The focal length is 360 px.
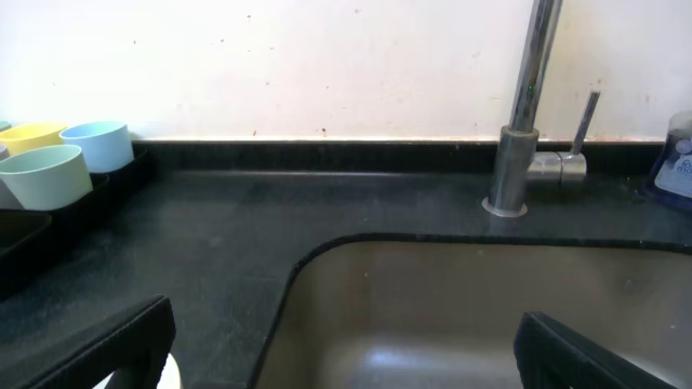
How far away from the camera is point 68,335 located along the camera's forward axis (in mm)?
278

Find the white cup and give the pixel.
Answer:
[169, 375]

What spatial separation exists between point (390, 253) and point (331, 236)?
6.6 centimetres

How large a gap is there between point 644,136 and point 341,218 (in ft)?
1.348

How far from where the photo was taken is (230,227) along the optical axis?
1.306 feet

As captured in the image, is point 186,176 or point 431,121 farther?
point 186,176

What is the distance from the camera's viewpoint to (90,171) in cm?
44.3

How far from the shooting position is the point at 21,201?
37.0 cm

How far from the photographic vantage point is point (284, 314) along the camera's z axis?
0.977ft

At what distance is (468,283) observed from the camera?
381 millimetres

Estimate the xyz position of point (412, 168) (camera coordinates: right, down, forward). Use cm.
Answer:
(9.3, -4.1, 48.5)

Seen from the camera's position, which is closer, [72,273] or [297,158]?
[72,273]

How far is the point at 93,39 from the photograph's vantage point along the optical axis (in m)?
0.459

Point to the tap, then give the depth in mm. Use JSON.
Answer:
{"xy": [528, 97], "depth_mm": 342}

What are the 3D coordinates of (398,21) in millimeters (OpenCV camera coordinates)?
(63, -207, 413)

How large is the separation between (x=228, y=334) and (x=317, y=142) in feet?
0.932

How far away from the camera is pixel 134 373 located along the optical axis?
8.2 centimetres

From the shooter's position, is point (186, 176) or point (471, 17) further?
point (186, 176)

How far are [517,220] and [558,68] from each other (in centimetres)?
20.1
